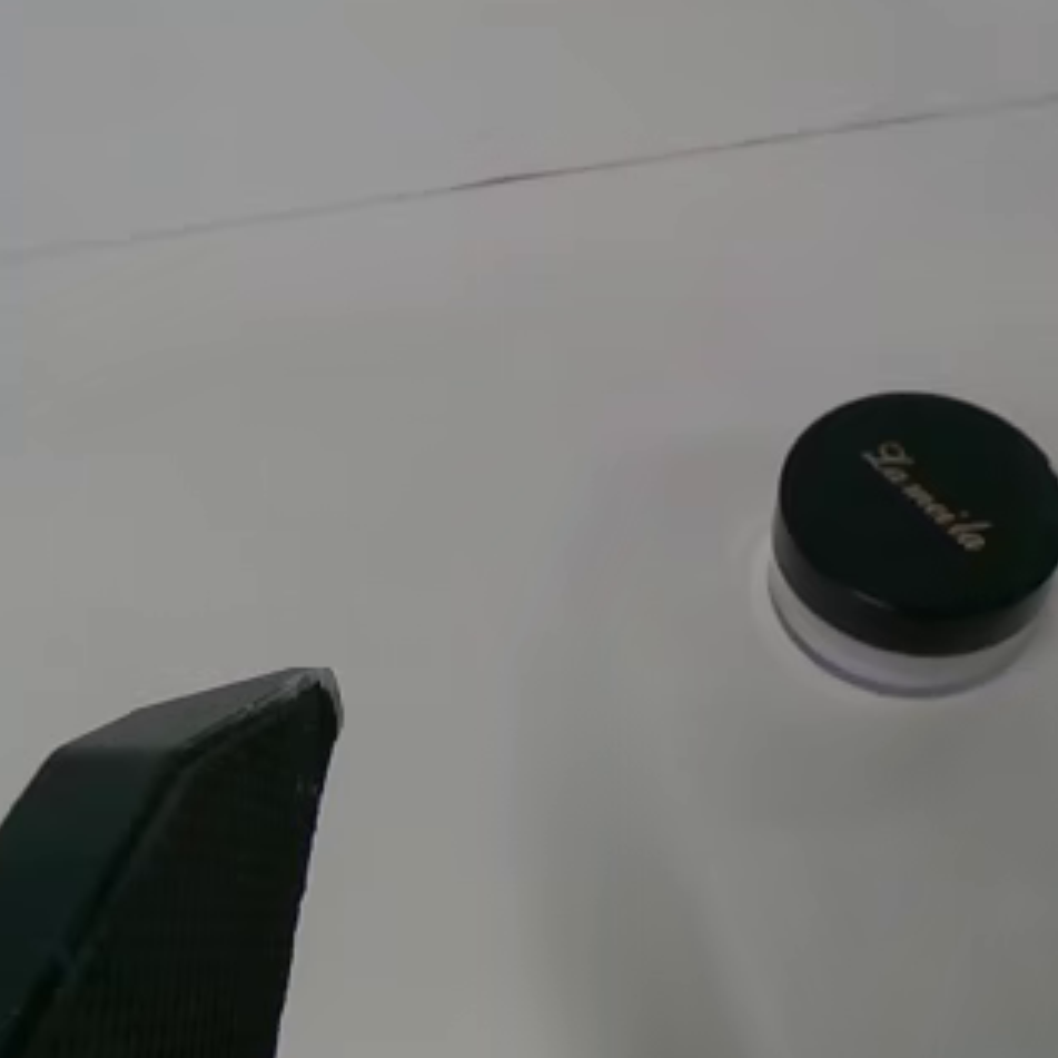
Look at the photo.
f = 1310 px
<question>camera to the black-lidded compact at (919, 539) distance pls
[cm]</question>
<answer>About 22.1 centimeters from the camera.</answer>
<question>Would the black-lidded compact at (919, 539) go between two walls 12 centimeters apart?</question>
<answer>yes</answer>
